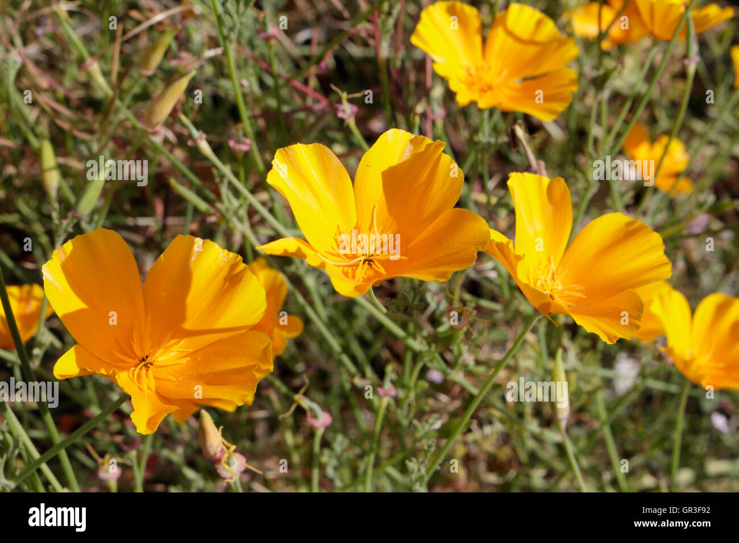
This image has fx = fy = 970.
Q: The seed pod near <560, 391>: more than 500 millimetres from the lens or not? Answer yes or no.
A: No
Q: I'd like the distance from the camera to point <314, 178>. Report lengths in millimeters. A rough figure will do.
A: 218 millimetres
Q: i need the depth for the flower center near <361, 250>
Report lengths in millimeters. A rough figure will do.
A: 223 millimetres
